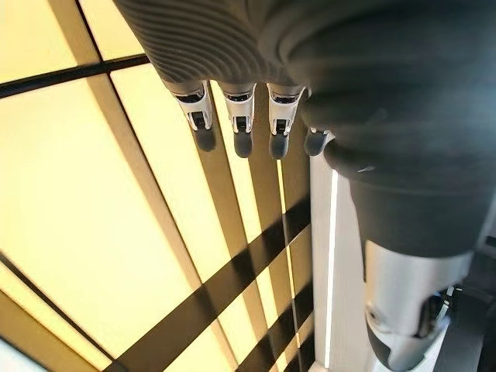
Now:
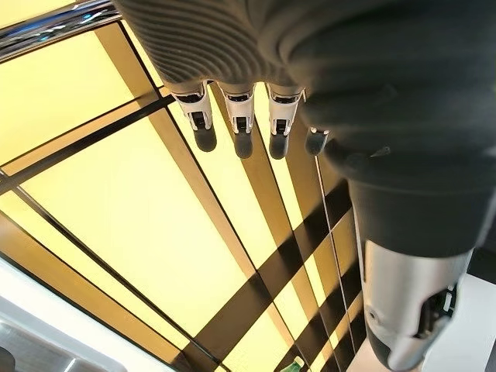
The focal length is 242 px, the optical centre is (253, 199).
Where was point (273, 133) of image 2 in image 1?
on the gripper
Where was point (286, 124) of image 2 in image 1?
on the gripper
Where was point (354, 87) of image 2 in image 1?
on the gripper
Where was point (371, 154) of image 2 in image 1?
on the gripper
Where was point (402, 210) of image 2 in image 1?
on the gripper
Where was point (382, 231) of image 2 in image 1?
on the gripper
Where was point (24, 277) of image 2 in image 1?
out of view
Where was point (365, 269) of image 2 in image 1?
on the gripper
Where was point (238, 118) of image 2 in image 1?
on the gripper
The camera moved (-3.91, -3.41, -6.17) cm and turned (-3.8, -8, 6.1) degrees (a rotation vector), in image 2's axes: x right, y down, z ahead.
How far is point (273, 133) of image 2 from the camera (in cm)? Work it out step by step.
Match in image 1: it moves with the camera, so can't triangulate
Depth by eye ≈ 17.3 cm
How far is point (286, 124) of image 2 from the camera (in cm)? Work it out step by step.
Match in image 1: it moves with the camera, so can't triangulate
Depth by eye ≈ 15.8 cm
